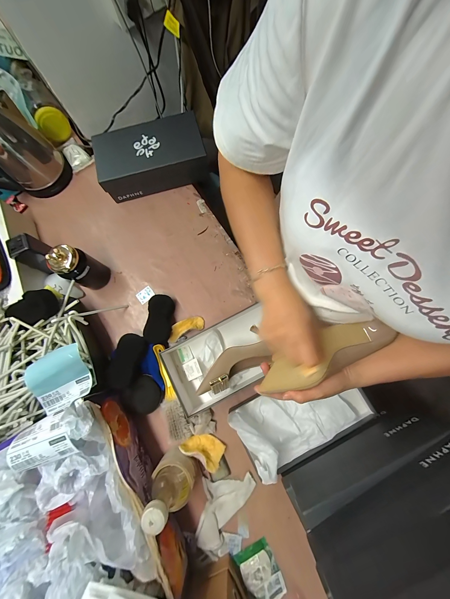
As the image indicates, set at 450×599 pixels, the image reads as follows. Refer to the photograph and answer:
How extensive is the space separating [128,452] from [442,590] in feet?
1.568

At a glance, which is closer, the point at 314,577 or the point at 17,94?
the point at 314,577

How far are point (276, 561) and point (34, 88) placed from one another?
140.4 cm

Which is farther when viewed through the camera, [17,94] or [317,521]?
[17,94]

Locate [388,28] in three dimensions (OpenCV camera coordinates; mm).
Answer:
(96, -160, 135)

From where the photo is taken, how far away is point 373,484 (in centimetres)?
36.7

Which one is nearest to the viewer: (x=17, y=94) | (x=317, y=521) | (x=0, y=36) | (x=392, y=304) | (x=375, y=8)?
(x=375, y=8)

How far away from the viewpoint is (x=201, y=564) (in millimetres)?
505

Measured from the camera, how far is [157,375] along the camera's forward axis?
56.9cm

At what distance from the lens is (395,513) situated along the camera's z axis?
0.297m

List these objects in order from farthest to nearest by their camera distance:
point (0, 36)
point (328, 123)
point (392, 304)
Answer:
point (0, 36), point (392, 304), point (328, 123)

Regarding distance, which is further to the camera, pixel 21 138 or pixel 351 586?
pixel 21 138

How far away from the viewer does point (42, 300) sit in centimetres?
47.6

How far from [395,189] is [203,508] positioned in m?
0.690

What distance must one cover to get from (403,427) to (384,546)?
9.67 inches

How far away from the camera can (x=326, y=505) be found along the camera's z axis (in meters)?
0.367

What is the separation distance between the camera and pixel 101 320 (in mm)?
614

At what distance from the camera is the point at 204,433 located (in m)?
0.544

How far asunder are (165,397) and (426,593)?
1.582ft

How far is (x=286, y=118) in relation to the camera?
202 millimetres

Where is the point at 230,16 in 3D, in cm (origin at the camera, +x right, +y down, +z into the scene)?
(1.3, -75.3, 60.8)

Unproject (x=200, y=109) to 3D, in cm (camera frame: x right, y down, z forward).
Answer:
(-7.6, -58.4, 70.3)

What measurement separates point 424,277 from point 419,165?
0.088 metres
